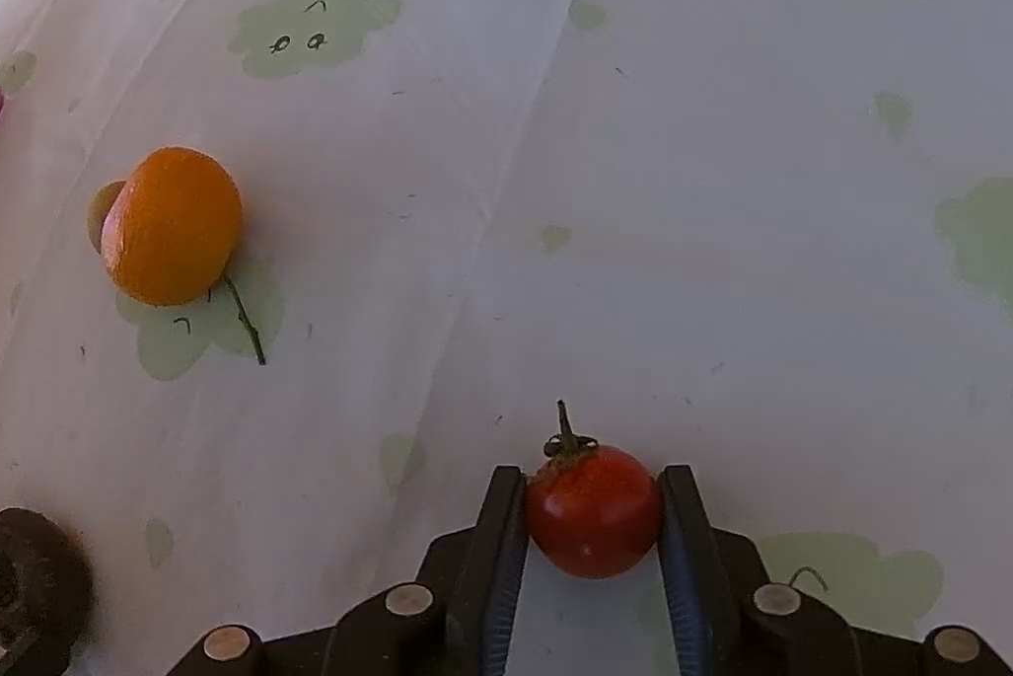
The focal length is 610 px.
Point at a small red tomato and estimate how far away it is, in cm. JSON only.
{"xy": [595, 513], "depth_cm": 10.1}
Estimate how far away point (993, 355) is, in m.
0.124
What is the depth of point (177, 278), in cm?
12.3
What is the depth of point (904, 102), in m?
0.145
